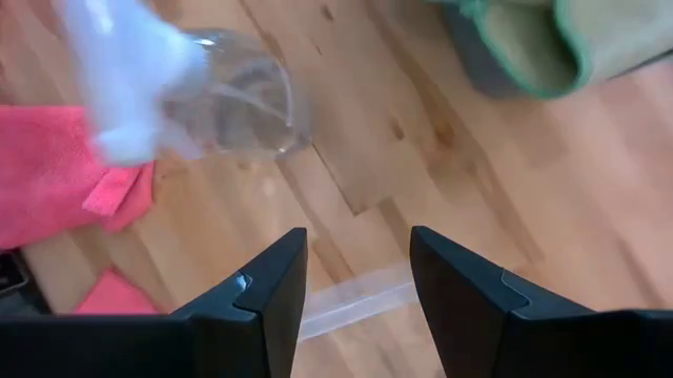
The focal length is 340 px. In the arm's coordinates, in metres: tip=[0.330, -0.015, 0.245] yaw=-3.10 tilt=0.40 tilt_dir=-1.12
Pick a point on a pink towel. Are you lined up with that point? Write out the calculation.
Pink towel: at (64, 193)
Where the gripper would land: (386, 207)
Offset right in the image ≈ -0.344 m
Offset up in the image ≈ 0.013 m
Image right, in the arm's axes = (cos(yaw), sin(yaw)) = (cos(-3.10), sin(-3.10)) = (-0.999, -0.042)
Image up, in the arm's axes = (-sin(yaw), cos(yaw)) = (0.042, -0.999)
Move = offset right · image right + offset up · image up = -0.344 · (-0.999, -0.042) + 0.013 · (0.042, -0.999) = (0.344, 0.001) m
Target = tip + move = (0.330, -0.015) + (0.344, 0.001) = (0.674, -0.014) m
Distance to move = √(0.344² + 0.001²) = 0.344 m
Lined up (within 0.02 m)? 0.344 ≥ 0.02, so no
